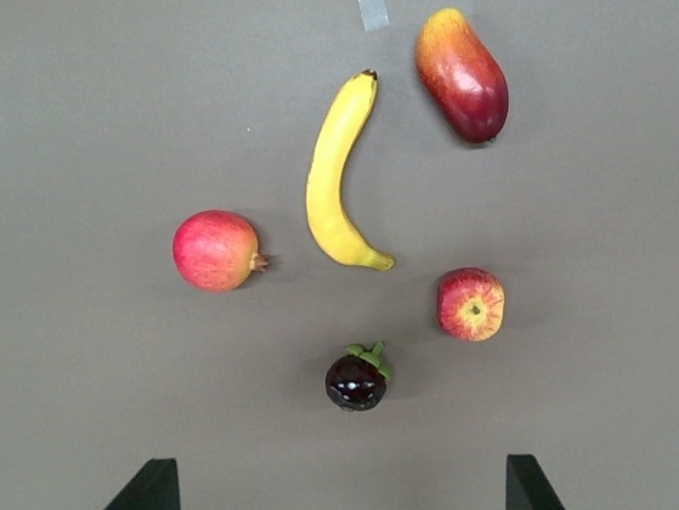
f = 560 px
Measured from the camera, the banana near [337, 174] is 51.7 centimeters away.
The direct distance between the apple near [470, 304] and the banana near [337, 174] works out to 17.2 centimeters.
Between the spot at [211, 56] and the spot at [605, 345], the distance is 49.3 centimeters.
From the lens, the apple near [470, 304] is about 50.2 centimeters away.
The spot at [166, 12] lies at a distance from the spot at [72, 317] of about 32.3 centimeters.
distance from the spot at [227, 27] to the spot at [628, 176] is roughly 41.2 centimeters
